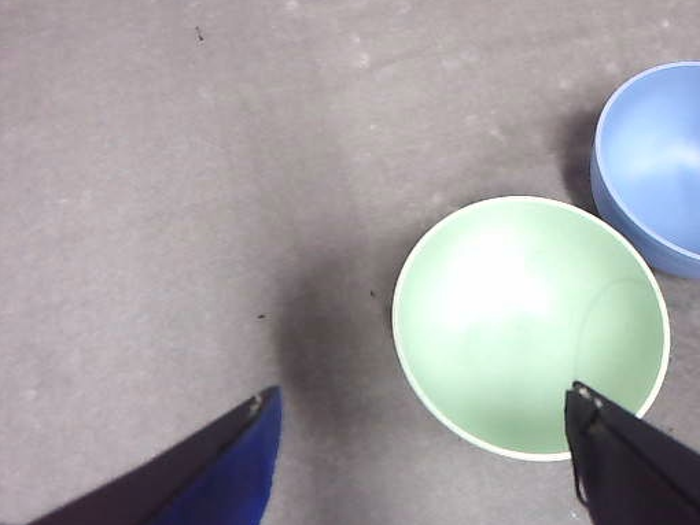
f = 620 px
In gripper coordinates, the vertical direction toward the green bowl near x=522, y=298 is down.
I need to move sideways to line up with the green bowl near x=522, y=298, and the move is 65 millimetres right.
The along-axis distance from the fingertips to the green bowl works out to 268 millimetres.
